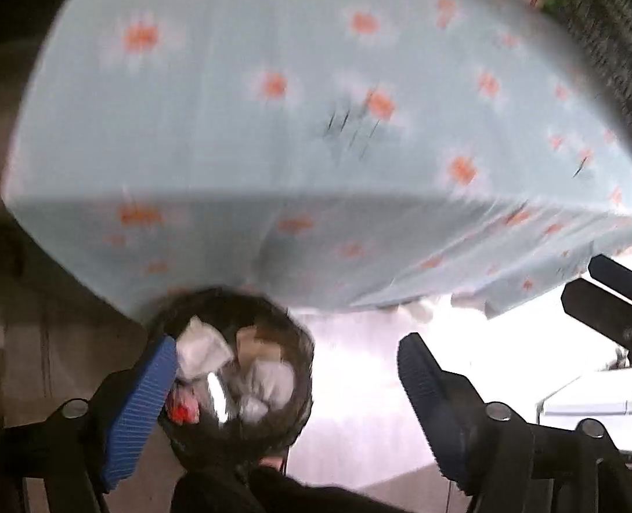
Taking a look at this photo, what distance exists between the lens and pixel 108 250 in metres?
0.234

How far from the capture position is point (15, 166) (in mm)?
143

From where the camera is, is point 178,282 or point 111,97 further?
point 178,282

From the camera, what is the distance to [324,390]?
1.044 m

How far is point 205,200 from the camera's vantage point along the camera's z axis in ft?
0.601

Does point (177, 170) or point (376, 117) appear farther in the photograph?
point (376, 117)

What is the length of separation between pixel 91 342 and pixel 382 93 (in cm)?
96.8

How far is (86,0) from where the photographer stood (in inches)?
7.32

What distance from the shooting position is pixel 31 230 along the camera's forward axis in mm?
170

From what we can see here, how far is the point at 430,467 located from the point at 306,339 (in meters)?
0.959

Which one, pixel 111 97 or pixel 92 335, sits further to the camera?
pixel 92 335

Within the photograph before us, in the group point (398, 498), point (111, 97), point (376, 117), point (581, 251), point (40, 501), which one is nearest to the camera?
point (111, 97)

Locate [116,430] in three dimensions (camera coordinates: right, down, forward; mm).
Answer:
(-47, 43, 69)

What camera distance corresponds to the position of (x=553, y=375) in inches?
52.49

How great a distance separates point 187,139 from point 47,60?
129 millimetres

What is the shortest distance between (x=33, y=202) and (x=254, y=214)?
0.431 feet

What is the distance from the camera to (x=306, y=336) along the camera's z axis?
0.508 metres

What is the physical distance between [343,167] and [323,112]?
0.041m

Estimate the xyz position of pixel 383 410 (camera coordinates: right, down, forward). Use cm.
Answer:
(22.6, 50.1, 108.4)

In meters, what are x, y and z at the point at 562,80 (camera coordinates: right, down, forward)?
(0.361, -0.247, 0.380)

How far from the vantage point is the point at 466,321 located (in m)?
1.258

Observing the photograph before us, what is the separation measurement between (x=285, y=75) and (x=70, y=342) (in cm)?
96.7

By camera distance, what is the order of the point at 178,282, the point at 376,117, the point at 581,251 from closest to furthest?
the point at 376,117 < the point at 178,282 < the point at 581,251
